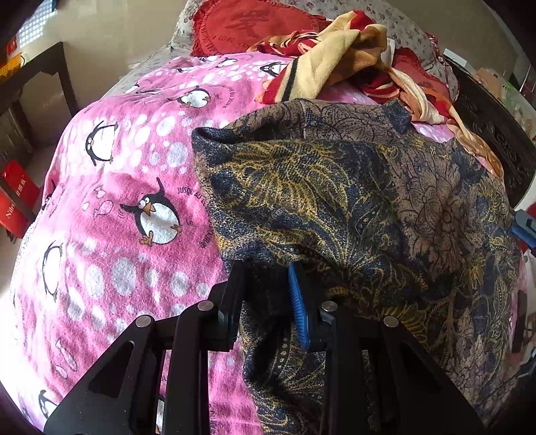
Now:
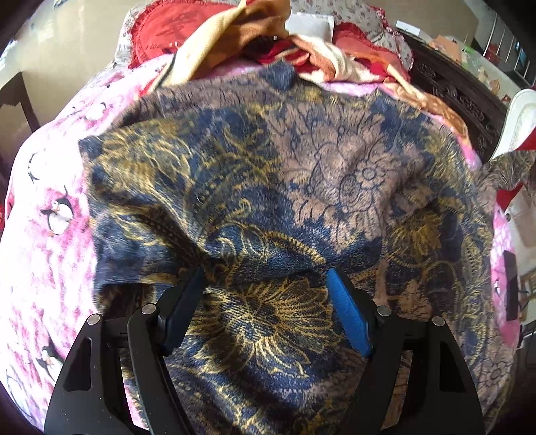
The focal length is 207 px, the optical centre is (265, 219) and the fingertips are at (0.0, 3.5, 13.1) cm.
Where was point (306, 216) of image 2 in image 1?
[417, 251]
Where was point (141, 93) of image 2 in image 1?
[270, 96]
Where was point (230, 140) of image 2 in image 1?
[372, 176]
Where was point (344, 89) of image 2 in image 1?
[426, 132]
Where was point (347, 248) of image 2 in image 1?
[438, 279]
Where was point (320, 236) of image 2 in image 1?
[424, 267]
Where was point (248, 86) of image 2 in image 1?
[378, 123]
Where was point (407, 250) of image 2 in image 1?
[466, 284]
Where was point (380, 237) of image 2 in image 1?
[454, 272]
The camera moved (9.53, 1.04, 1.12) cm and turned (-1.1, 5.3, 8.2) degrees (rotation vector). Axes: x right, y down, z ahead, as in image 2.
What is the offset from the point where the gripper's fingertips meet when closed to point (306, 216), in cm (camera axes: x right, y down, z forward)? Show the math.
In image 1: (417, 251)
Lens distortion: too large to triangulate
Depth by eye ≈ 14.5 cm
Right of the camera = (x - centre x) × depth / focal length = (306 - 265) × 14.5 / 207 = 2.9 cm
Down from the camera = (y - centre y) × depth / focal length = (216 - 219) × 14.5 / 207 = -0.2 cm
Offset = (right, down, depth) - fingertips = (2.9, -0.2, 14.5) - (0.0, 3.5, 13.1) = (2.9, -3.7, 1.4) cm
Between the fingers? no
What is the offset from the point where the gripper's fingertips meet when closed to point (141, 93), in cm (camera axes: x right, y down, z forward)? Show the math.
In image 1: (270, 96)
Lens distortion: too large to triangulate
Depth by eye ≈ 15.5 cm
Right of the camera ≈ -12.7 cm
Down from the camera ≈ -12.9 cm
Offset = (right, down, depth) - fingertips = (-12.7, -12.9, 15.5) - (0.0, 3.5, 13.1) = (-12.7, -16.4, 2.4) cm
Between the fingers? no
